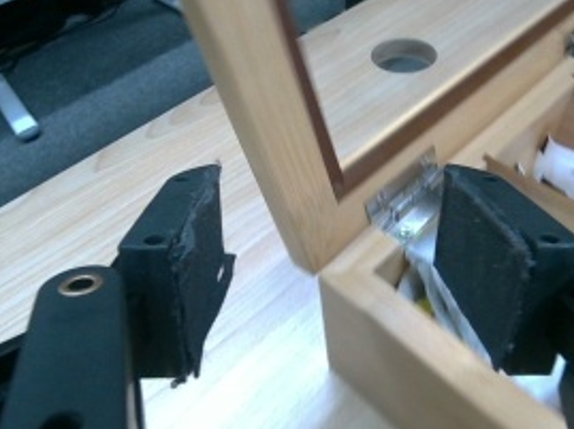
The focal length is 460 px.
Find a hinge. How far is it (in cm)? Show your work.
Position in the image: (402, 208)
Edge pixels: (397, 179), (430, 219)
Size in the image = √((430 − 397)² + (219 − 179)²) = 52 px
Physical size ≈ 1.8 cm
Depth = focal length × physical size / size in the image = 460 × 1.8 / 52 = 15.9 cm
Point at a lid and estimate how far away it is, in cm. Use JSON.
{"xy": [329, 152], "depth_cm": 14.0}
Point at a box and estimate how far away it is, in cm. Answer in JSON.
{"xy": [447, 92], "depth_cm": 17.7}
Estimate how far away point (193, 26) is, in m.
0.111
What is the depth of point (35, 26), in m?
1.782
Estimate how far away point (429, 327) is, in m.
0.132
